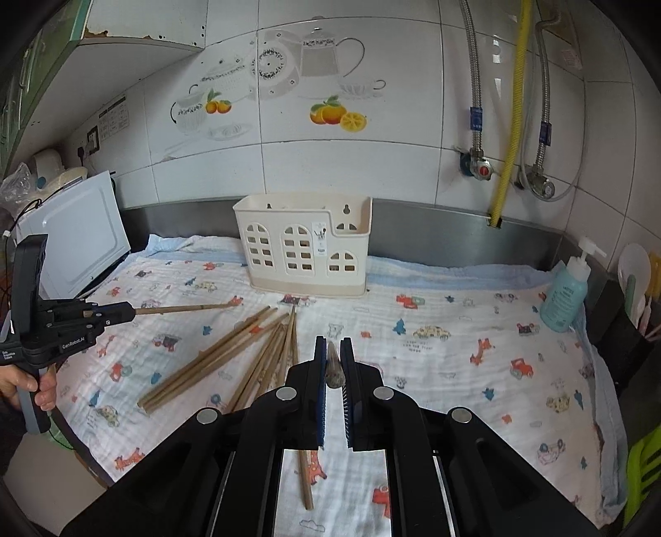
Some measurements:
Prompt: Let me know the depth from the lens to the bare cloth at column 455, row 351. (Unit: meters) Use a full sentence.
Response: The z-distance from the camera to the bare cloth at column 455, row 351 is 0.291 meters.

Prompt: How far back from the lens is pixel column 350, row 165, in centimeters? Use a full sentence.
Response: Pixel column 350, row 165 has a depth from the camera of 42.3 centimeters.

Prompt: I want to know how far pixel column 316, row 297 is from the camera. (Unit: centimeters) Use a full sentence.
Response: Seen from the camera, pixel column 316, row 297 lies at a depth of 38.9 centimeters.

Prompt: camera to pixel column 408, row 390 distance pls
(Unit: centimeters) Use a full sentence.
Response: From the lens, pixel column 408, row 390 is about 25.4 centimeters away.

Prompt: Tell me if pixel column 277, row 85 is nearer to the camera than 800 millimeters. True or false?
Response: true

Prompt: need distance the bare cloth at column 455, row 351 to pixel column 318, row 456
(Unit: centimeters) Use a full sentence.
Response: The direct distance between the bare cloth at column 455, row 351 and pixel column 318, row 456 works out to 21.0 centimeters.

